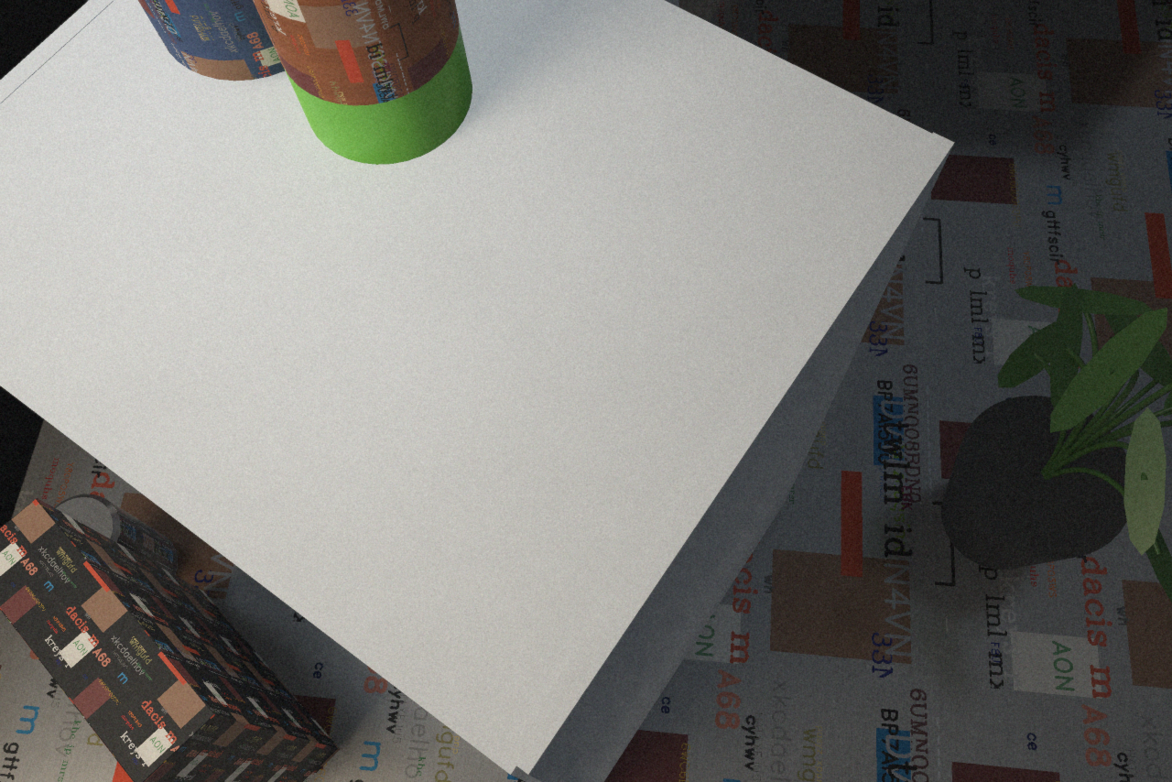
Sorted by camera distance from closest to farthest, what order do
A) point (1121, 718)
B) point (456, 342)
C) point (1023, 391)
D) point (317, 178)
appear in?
point (456, 342), point (317, 178), point (1121, 718), point (1023, 391)

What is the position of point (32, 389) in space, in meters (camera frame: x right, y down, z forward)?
(-0.223, -0.001, 0.413)

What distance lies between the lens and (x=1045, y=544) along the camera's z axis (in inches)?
30.84

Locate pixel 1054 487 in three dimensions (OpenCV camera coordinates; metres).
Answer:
(0.366, 0.075, 0.800)

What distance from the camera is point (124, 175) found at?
1.486 feet

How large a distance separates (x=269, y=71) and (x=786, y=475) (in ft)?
1.403

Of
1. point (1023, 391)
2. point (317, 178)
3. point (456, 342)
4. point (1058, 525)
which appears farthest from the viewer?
point (1023, 391)

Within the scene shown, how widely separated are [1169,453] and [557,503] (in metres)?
0.770

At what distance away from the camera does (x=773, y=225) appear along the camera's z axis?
16.92 inches

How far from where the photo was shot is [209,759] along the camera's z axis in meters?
0.643

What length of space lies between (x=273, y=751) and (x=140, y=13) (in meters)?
0.498

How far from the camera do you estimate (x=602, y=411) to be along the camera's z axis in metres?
0.400

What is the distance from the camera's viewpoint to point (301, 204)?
443 mm

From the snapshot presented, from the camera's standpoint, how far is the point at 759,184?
0.438m

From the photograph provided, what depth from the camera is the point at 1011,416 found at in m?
0.825

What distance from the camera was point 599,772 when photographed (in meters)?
0.709

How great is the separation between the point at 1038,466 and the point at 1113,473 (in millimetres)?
57

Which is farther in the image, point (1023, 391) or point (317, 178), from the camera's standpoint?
point (1023, 391)

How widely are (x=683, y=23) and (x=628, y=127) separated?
0.064 metres

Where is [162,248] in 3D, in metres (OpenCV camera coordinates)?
(-0.181, -0.061, 0.437)

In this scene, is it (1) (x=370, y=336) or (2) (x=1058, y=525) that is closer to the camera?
(1) (x=370, y=336)

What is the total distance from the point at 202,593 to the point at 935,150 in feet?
2.391

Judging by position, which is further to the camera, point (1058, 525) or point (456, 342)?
point (1058, 525)
